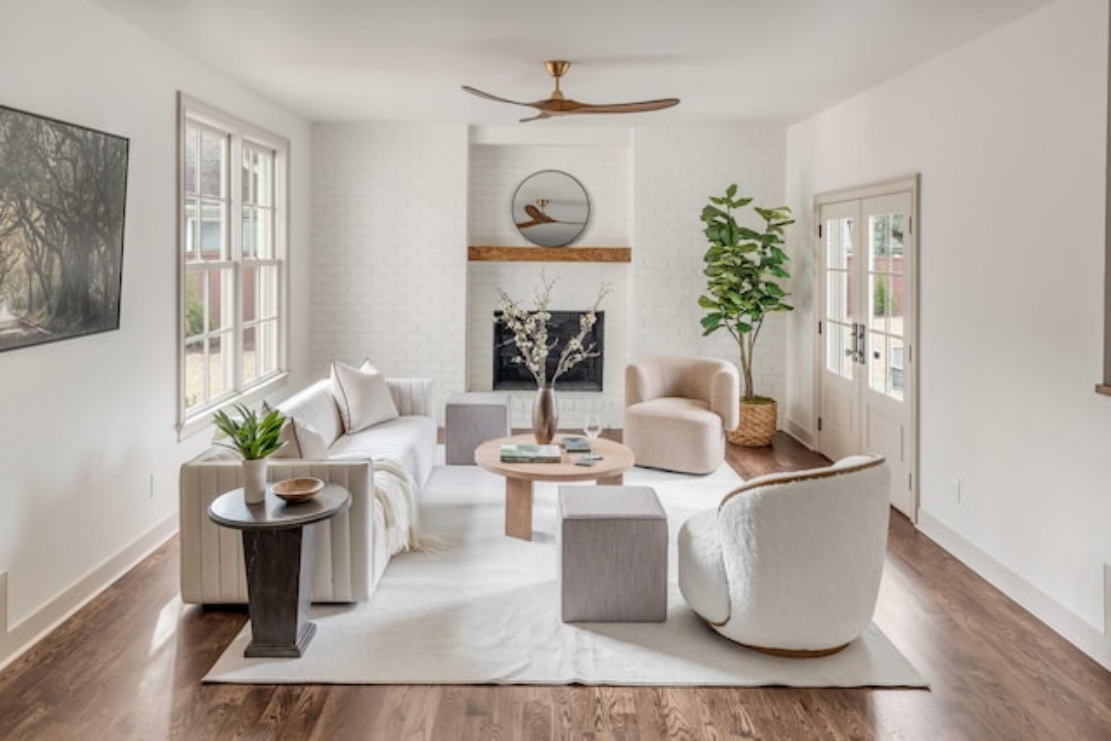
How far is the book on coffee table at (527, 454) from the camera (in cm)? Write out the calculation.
Edge pixels: (499, 453), (561, 453)
True size ≈ 32.0 cm
Apparent size = 561 - 499 = 62 px
Focal length ≈ 850 px
Distance from the camera = focal length · true size / apparent size = 850 · 32.0 / 62 = 438.7 cm
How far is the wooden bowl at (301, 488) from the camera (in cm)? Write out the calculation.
Edge pixels: (271, 491), (324, 487)
True size ≈ 19.0 cm
Apparent size = √((324 - 271)² + (491 - 487)²) = 53 px
Distance from the camera = focal length · true size / apparent size = 850 · 19.0 / 53 = 304.7 cm
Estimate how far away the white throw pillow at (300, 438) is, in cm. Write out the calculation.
Edge pixels: (272, 455), (327, 455)
True size ≈ 22.8 cm
Apparent size = 327 - 272 = 55 px
Distance from the camera = focal length · true size / apparent size = 850 · 22.8 / 55 = 352.4 cm
